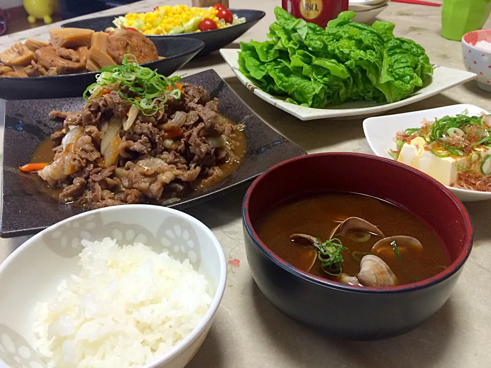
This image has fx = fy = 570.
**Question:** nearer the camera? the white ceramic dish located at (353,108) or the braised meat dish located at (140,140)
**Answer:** the braised meat dish

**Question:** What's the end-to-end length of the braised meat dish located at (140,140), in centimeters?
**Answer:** 17.5 cm

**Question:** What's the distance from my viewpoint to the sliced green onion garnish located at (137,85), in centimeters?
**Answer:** 46.0 cm

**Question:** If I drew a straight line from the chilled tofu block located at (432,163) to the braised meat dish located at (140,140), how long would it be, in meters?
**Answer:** 0.216 m

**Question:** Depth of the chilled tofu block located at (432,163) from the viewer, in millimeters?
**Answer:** 412 mm

